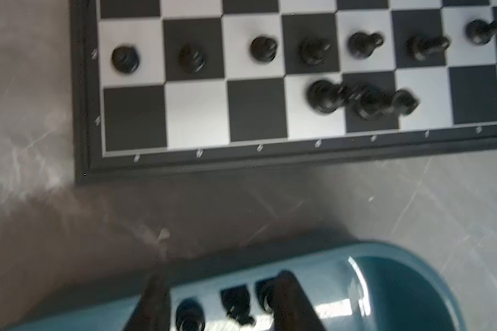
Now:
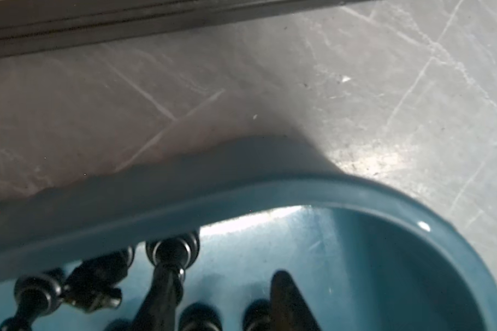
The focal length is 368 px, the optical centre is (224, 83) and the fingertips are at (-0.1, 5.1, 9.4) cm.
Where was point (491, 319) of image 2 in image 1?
[455, 320]
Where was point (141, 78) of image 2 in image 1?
[260, 192]
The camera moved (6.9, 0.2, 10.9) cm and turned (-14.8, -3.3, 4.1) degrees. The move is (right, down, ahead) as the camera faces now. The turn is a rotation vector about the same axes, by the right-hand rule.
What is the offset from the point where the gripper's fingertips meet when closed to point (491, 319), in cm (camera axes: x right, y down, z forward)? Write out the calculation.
Match in image 1: (455, 320)
Lens distortion: small, but non-square pixels can throw off triangulation
Depth by eye ≈ 7.9 cm
Right of the camera ≈ 5.8 cm
Down from the camera ≈ 4.7 cm
From the fingertips = (right, down, depth) − fingertips = (5.8, 4.7, 7.9) − (-0.1, 5.1, 9.4) = (5.9, -0.4, -1.5) cm
Between the fingers? no
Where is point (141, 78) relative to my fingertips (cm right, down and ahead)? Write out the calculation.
Match in image 1: (260, 192)
Lens distortion: small
With the camera's turn undone = (260, 192) rotated by (14.8, 3.3, -4.1) degrees = (284, 91)
Shift in x = 284 − 141 = 143 px
Pixels from centre = 284 − 224 = 60 px
Depth = (focal length × move right − pixels from centre × move ahead) ÷ shift = (368 × 6.9 − 60 × 10.9) ÷ 143 = (2539.2 − 654) ÷ 143 = 1885.2 ÷ 143 = 13.2 cm
Right of the camera = (x − centre x) × depth ÷ focal length = (141 − 224) × 13.2 ÷ 368 = -3.0 cm
Down from the camera = (y − centre y) × depth ÷ focal length = (78 − 83) × 13.2 ÷ 368 = -0.2 cm
From the fingertips = (right, down, depth) − fingertips = (-3.0, -0.2, 13.2) − (-0.1, 5.1, 9.4) = (-2.9, -5.3, 3.8) cm
Between the fingers? no
